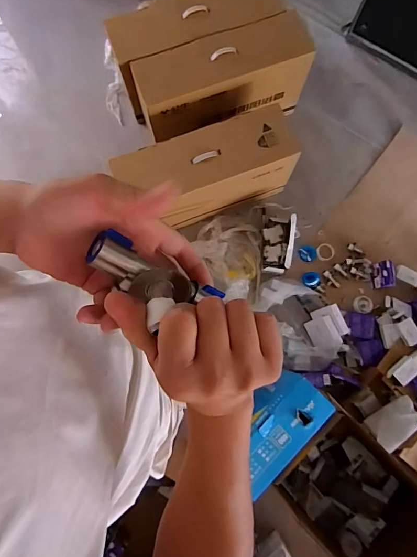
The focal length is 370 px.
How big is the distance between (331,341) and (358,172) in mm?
764

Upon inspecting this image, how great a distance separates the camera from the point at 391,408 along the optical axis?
1.322m

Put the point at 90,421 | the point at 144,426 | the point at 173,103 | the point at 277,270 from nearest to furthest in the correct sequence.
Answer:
1. the point at 90,421
2. the point at 144,426
3. the point at 173,103
4. the point at 277,270

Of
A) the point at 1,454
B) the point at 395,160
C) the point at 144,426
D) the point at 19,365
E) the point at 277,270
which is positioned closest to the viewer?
the point at 1,454

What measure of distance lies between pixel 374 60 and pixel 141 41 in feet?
3.610

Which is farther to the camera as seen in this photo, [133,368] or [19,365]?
[133,368]

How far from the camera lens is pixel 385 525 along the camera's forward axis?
1.276 metres

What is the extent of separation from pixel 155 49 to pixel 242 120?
40.4 cm

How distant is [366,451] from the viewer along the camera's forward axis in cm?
135.5

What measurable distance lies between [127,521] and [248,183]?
1.269 metres

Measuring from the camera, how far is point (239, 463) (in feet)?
1.032

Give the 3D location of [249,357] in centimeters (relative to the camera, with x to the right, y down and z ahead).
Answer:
(2.8, 5.3, 25.2)

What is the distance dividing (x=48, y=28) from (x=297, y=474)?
2341mm

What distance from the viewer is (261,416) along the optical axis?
101.6 cm

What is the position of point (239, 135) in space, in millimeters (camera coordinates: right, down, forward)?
(107, -499, 1250)

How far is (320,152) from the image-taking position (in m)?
1.621

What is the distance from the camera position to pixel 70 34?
72.18 inches

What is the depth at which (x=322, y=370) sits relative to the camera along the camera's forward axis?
1.385 metres

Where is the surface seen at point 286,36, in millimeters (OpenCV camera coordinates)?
(281, -872, 1278)

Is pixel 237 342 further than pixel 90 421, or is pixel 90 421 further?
pixel 90 421

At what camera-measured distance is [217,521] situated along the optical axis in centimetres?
31.8

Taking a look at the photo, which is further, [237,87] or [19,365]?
[237,87]

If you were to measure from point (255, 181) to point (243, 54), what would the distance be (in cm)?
44.2
